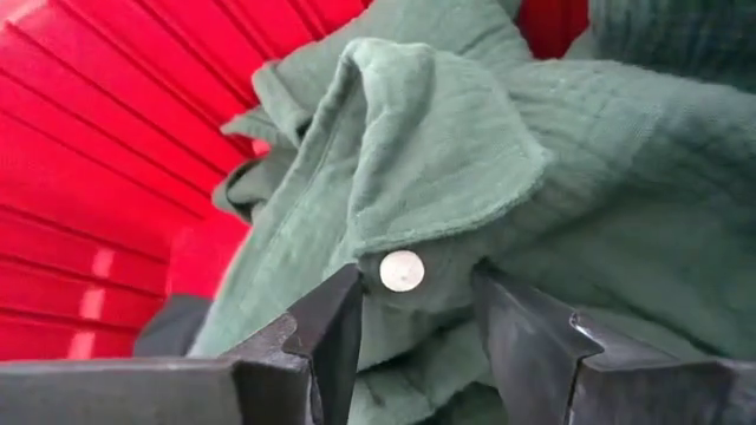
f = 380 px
If the pale round button were picked up and set down at the cloth at pixel (562,169), it would have traveled across the image to the right.
Considering only the image's vertical axis, the way the cloth at pixel (562,169) lies from the pale round button is up.
